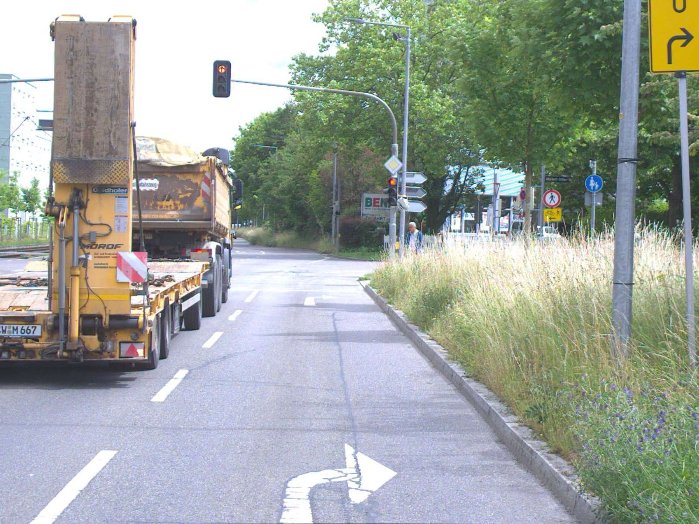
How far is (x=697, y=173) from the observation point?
1969 inches

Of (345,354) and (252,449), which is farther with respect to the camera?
(345,354)

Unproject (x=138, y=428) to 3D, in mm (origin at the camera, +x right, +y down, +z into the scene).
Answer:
(-1636, 1284, 11592)

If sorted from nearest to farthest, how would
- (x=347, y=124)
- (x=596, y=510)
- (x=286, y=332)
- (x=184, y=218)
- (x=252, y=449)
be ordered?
1. (x=596, y=510)
2. (x=252, y=449)
3. (x=286, y=332)
4. (x=184, y=218)
5. (x=347, y=124)

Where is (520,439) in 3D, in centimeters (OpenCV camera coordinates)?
(119, 122, 1043)

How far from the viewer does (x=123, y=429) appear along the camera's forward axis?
11.5 m

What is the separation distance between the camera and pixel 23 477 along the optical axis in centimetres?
918

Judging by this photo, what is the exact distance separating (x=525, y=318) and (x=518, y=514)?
561cm

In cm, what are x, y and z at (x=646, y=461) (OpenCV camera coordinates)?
(126, 84, 635)

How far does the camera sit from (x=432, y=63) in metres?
76.9

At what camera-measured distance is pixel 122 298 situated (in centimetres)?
1395

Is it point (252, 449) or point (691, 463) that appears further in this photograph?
point (252, 449)

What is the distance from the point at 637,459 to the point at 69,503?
10.9ft

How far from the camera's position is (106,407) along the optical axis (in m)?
13.2

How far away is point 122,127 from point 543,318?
4.30m

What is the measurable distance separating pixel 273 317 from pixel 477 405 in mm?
13043

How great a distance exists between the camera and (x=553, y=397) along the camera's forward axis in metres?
9.85

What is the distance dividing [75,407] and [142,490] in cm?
453

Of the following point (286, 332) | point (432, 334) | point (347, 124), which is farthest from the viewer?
point (347, 124)

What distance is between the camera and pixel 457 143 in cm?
7553

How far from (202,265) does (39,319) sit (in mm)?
7571

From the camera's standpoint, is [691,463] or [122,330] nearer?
[691,463]

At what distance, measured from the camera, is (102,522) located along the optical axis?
26.0 feet
